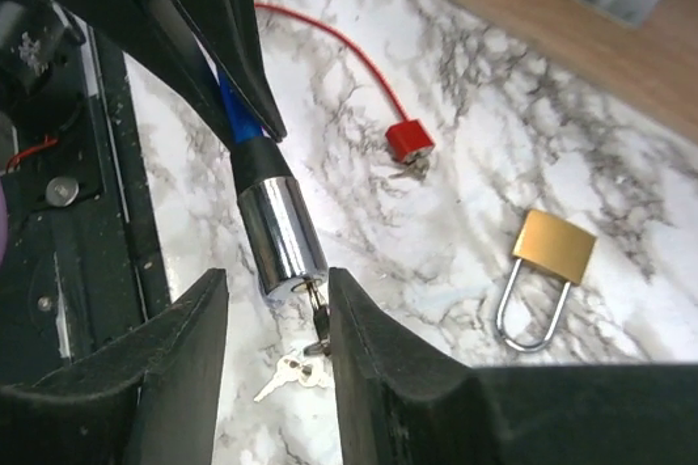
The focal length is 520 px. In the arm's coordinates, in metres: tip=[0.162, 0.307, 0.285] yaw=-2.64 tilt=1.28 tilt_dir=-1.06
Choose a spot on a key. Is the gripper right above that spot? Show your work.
Key: pixel (288, 367)
Spot straight below the gripper: (286, 309)
Gap right in the image ≈ -0.012 m
Gap up in the image ≈ 0.009 m (measured in the arm's xy plane; from this camera angle, the point appears below the landing spot)
Image right, in the arm's axes = (cos(yaw), sin(yaw)) = (cos(-2.64), sin(-2.64)) = (-0.877, -0.481)
Image up, in the arm's axes = (-sin(yaw), cos(yaw)) = (0.481, -0.877)
Move = gap right × image right + gap up × image up = -0.012 × (-0.877, -0.481) + 0.009 × (0.481, -0.877) = (0.015, -0.002) m
Goal = tip + move = (0.162, 0.307) + (0.015, -0.002) = (0.177, 0.305) m
Distance to move = √(0.015² + (-0.002)²) = 0.015 m
Lined up (within 0.02 m)? 0.015 < 0.02, so yes
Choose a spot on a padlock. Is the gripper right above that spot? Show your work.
Padlock: pixel (555, 248)
Spot straight below the gripper: (286, 309)
Gap right in the image ≈ 0.204 m
Gap up in the image ≈ 0.095 m
Image right, in the arm's axes = (cos(yaw), sin(yaw)) = (cos(-2.64), sin(-2.64)) = (-0.877, -0.481)
Image up, in the arm's axes = (-sin(yaw), cos(yaw)) = (0.481, -0.877)
Move = gap right × image right + gap up × image up = 0.204 × (-0.877, -0.481) + 0.095 × (0.481, -0.877) = (-0.133, -0.181) m
Goal = tip + move = (0.162, 0.307) + (-0.133, -0.181) = (0.029, 0.126) m
Distance to move = √((-0.133)² + (-0.181)²) = 0.225 m
Lined up (within 0.02 m)? 0.225 ≥ 0.02, so no
